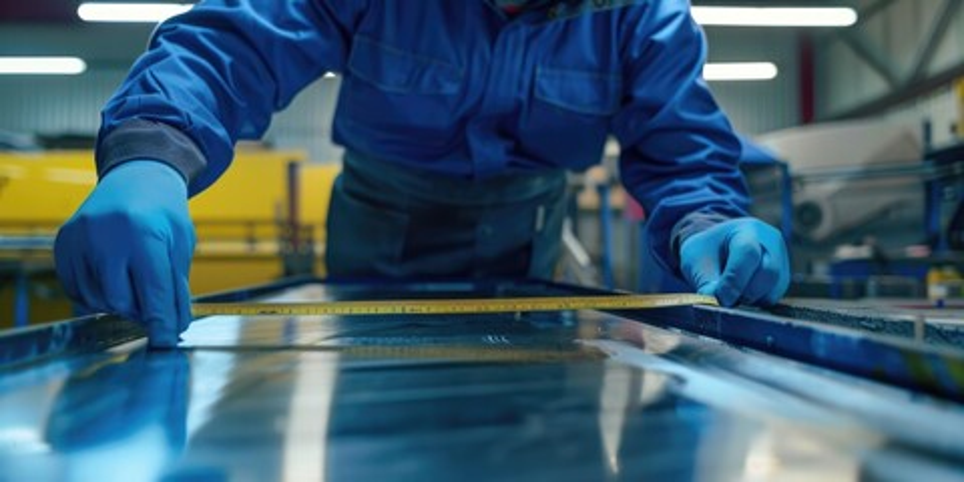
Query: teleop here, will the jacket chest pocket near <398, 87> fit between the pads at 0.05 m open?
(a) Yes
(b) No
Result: (b)
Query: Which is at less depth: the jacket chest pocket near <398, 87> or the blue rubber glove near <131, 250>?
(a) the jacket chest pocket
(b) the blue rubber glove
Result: (b)
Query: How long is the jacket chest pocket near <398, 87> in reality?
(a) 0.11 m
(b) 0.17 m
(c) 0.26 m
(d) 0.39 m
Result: (b)
